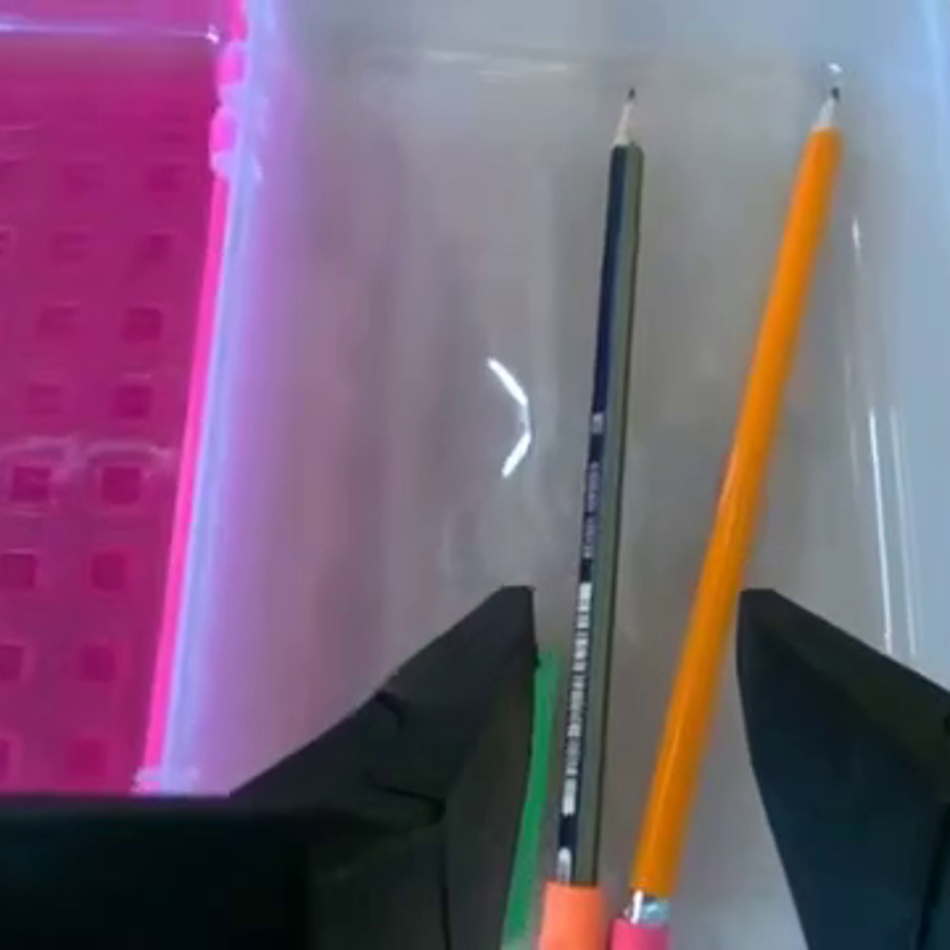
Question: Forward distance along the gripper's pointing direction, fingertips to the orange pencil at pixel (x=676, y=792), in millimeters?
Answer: 30

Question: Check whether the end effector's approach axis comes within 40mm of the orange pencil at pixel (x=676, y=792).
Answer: no

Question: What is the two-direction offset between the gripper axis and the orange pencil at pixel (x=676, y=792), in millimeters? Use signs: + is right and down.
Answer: 8, 50

